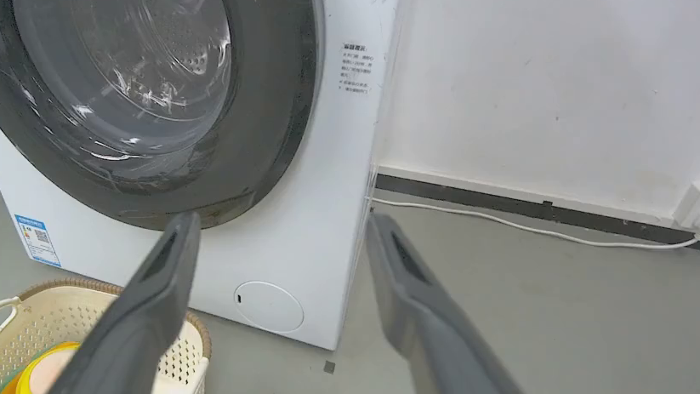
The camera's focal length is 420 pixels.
How far is the spot at pixel (473, 104) beyond the spot at pixel (611, 329) as seen from the camera?
a. 3.2 cm
b. 6.6 cm
c. 13.6 cm
d. 1.6 cm
c
which of the spot at pixel (361, 293) and the spot at pixel (458, 171) does the camera see from farther away
a. the spot at pixel (361, 293)
b. the spot at pixel (458, 171)
b
depth of the spot at pixel (49, 294)
a. 52.4 cm
b. 25.5 cm
c. 107.7 cm
a
What's the z-distance of the spot at pixel (412, 72) from the camera?
a. 94.4 cm
b. 170.9 cm
c. 309.1 cm
a
How far does the camera sit from the spot at pixel (181, 267)?
a. 18.7 cm
b. 4.1 cm
c. 2.0 cm
d. 8.8 cm
d
Please give distance of the spot at pixel (458, 171) from the spot at pixel (611, 329).
a. 63.4 cm
b. 137.8 cm
c. 43.0 cm
d. 93.4 cm
c
Distance of the spot at pixel (49, 294) relative to the spot at pixel (361, 293)?
a. 35.1 cm
b. 52.6 cm
b
